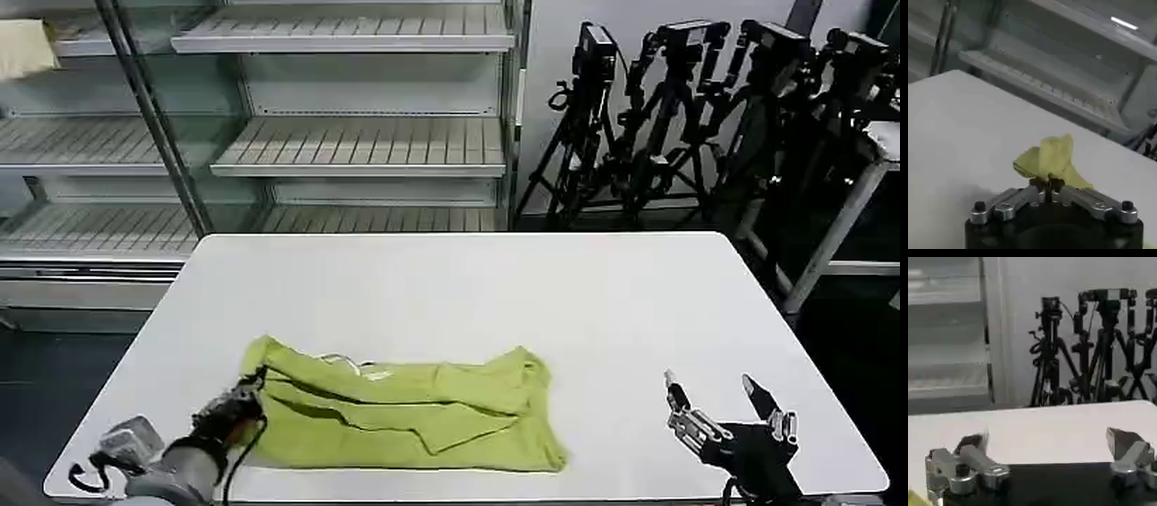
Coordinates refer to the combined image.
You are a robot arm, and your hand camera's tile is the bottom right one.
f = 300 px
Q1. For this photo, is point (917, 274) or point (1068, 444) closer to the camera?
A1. point (1068, 444)

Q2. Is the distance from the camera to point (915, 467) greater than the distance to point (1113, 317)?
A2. no

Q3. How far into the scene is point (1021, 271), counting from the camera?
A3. approx. 1.6 metres

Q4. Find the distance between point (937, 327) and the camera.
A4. approx. 1.5 metres

